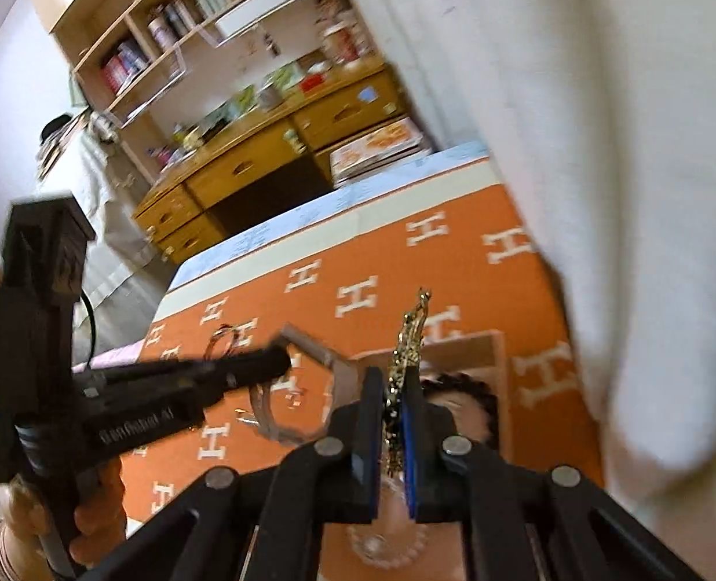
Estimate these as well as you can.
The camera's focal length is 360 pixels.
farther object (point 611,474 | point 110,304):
Point 110,304.
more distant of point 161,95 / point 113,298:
Point 113,298.
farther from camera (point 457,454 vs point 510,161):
Point 510,161.
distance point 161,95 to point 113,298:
39 inches.
